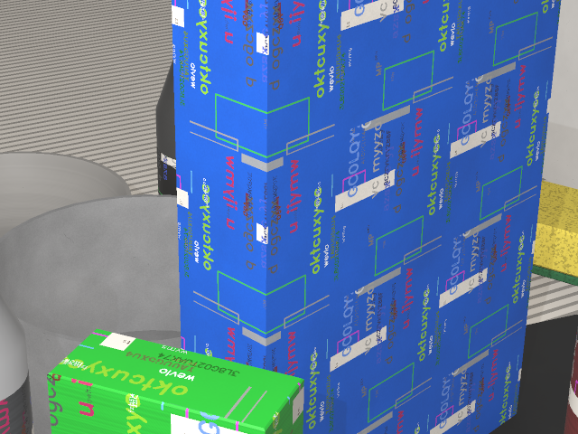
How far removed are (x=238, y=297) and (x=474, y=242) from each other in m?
0.151

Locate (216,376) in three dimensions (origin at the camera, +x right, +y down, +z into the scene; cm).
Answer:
(-2.8, 6.1, 49.9)

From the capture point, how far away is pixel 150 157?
1.068 metres

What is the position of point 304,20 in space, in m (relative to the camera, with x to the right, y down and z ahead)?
(0.006, -0.076, 0.506)

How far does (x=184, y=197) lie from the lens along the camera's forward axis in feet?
1.837

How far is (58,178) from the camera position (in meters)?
0.962

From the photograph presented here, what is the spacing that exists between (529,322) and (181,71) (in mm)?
386

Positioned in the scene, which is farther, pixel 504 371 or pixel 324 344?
pixel 504 371

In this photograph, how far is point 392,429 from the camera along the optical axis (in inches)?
25.66

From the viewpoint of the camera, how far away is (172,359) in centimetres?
51.0

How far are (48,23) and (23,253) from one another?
26.56 inches

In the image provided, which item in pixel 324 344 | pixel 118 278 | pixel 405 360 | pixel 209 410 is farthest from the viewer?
pixel 118 278

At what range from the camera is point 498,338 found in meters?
0.703

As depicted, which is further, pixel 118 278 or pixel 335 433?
pixel 118 278

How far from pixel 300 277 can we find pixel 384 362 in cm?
9.2

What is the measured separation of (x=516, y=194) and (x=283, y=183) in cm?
18.4

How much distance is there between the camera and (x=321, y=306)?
22.59 inches

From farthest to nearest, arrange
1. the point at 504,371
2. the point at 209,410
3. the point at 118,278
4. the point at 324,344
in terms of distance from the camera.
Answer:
the point at 118,278, the point at 504,371, the point at 324,344, the point at 209,410

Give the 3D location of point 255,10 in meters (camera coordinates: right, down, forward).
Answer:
(-0.013, -0.078, 0.493)

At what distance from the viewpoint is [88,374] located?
0.499 meters

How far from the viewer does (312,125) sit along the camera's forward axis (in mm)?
530

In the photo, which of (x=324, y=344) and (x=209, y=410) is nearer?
(x=209, y=410)

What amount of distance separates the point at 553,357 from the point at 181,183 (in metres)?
0.336
